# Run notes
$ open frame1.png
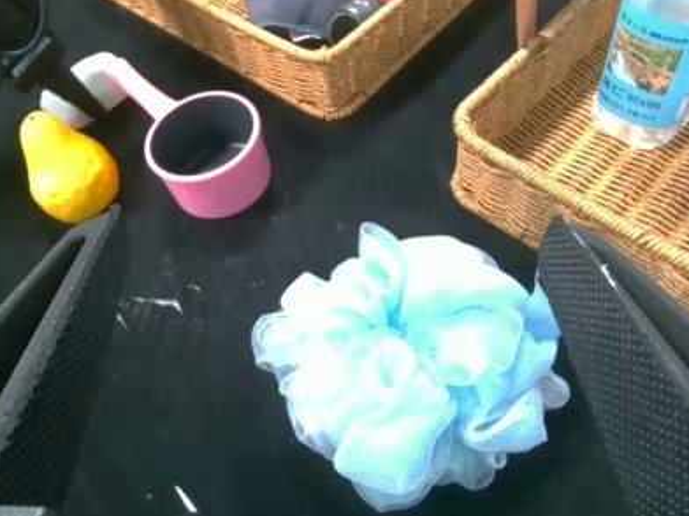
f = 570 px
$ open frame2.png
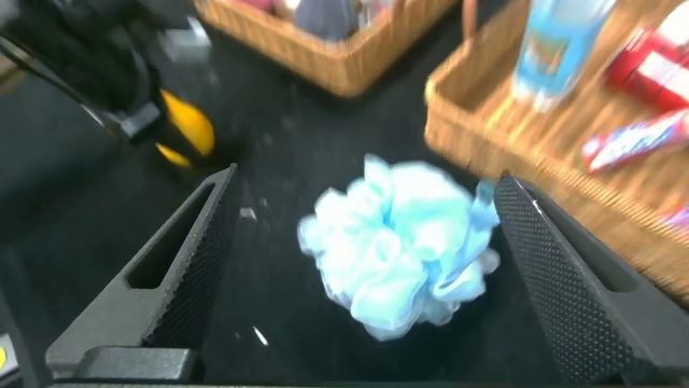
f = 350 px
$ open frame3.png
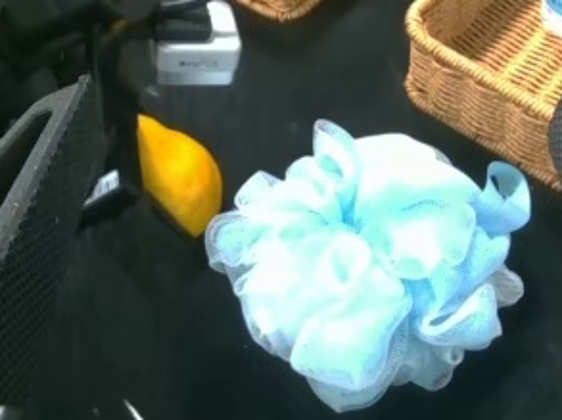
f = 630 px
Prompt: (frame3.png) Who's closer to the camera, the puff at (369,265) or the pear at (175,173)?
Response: The puff

